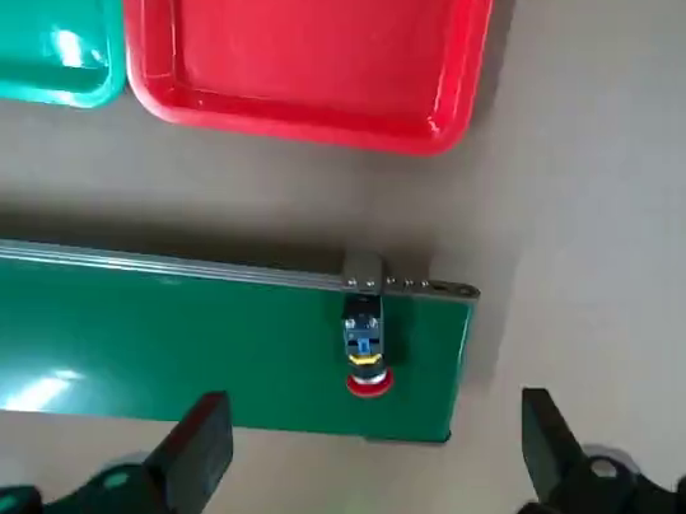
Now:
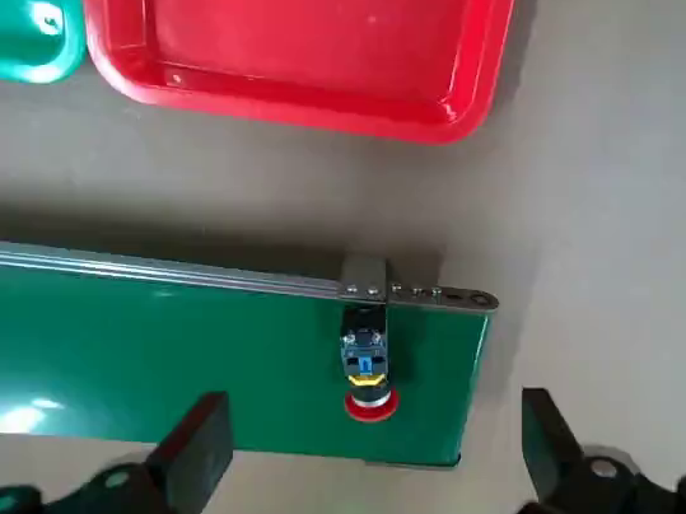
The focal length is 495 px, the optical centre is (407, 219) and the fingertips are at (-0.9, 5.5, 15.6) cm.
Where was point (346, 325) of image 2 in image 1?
[347, 311]
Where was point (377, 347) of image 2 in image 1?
[374, 330]
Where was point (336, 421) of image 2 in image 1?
[338, 399]
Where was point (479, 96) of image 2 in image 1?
[458, 114]
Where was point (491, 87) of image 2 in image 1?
[469, 107]
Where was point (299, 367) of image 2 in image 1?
[305, 349]
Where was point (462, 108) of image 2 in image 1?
[445, 125]
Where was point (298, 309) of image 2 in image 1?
[304, 298]
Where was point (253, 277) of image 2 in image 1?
[265, 272]
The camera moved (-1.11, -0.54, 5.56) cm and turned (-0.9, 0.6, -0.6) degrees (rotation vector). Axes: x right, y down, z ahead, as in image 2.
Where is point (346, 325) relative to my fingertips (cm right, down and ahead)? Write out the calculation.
In image 1: (347, 311)
Lens distortion: small
Without the rotation = (347, 311) rotated by (0.9, -0.6, 0.6) degrees = (341, 302)
Parallax in y = 302 − 325 = -23 px
Pixels from centre = 302 − 219 = 83 px
Depth = (focal length × move down − pixels from centre × move ahead) ÷ parallax = (495 × (-0.54) − 83 × 5.56) ÷ (-23) = (-267.3 − 461.48) ÷ (-23) = -728.78 ÷ (-23) = 31.7 cm
Right of the camera = (x − centre x) × depth ÷ focal length = (346 − 407) × 31.7 ÷ 495 = -3.9 cm
Down from the camera = (y − centre y) × depth ÷ focal length = (325 − 219) × 31.7 ÷ 495 = 6.8 cm
From the fingertips = (right, down, depth) − fingertips = (-3.9, 6.8, 31.7) − (-0.9, 5.5, 15.6) = (-3.0, 1.3, 16.1) cm
Is that point where the fingertips would close? no
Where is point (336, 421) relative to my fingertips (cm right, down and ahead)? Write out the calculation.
In image 1: (338, 399)
Lens distortion: small
Without the rotation = (338, 399) rotated by (0.9, -0.6, 0.6) degrees = (331, 390)
Parallax in y = 390 − 421 = -31 px
Pixels from centre = 390 − 219 = 171 px
Depth = (focal length × move down − pixels from centre × move ahead) ÷ parallax = (495 × (-0.54) − 171 × 5.56) ÷ (-31) = (-267.3 − 950.76) ÷ (-31) = -1218.06 ÷ (-31) = 39.3 cm
Right of the camera = (x − centre x) × depth ÷ focal length = (336 − 407) × 39.3 ÷ 495 = -5.6 cm
Down from the camera = (y − centre y) × depth ÷ focal length = (421 − 219) × 39.3 ÷ 495 = 16.0 cm
From the fingertips = (right, down, depth) − fingertips = (-5.6, 16.0, 39.3) − (-0.9, 5.5, 15.6) = (-4.7, 10.5, 23.7) cm
Is that point where the fingertips would close? no
